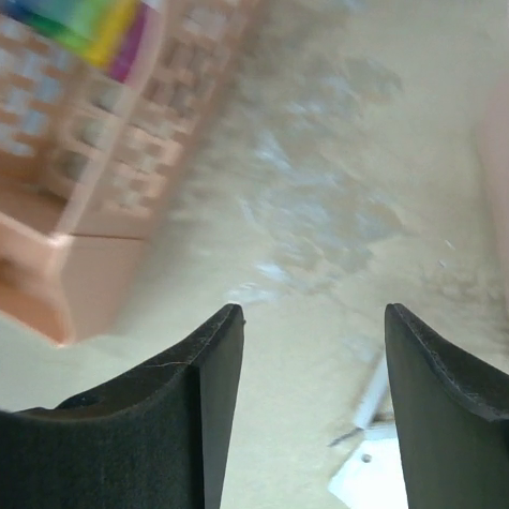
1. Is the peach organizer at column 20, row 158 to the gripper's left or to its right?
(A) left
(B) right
(A)
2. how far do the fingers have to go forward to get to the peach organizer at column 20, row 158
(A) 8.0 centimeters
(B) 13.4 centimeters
(B)
